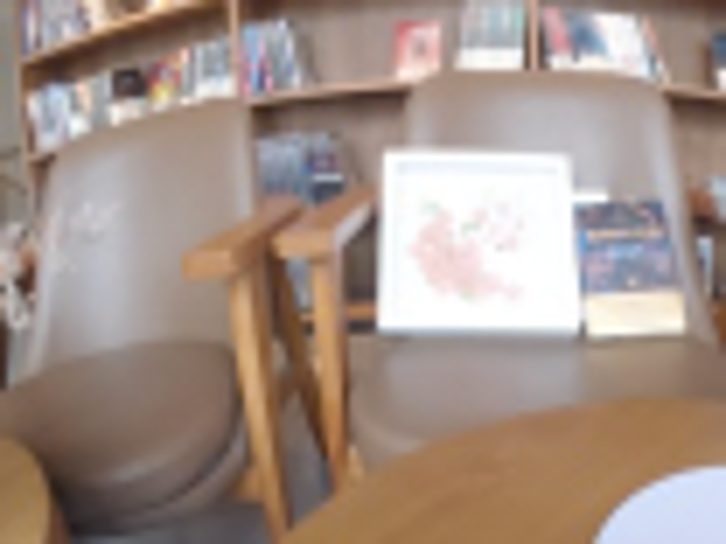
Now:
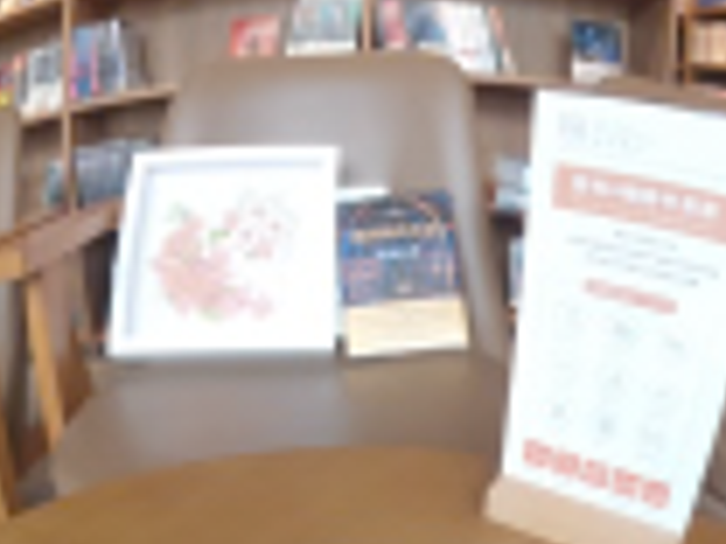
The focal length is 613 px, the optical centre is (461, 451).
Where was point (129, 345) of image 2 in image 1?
[395, 320]
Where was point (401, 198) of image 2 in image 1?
[622, 204]
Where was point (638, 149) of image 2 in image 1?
out of view
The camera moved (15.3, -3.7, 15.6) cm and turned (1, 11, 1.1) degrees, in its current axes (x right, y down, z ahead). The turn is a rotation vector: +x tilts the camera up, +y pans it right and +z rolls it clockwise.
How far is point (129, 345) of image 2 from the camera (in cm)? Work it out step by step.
Same point in image 1: (395, 320)
Lens distortion: too large to triangulate
Depth ~ 67.8 cm
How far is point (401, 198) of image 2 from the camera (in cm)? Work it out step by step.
Same point in image 1: (622, 204)
Lens distortion: too large to triangulate
Depth ~ 76.6 cm
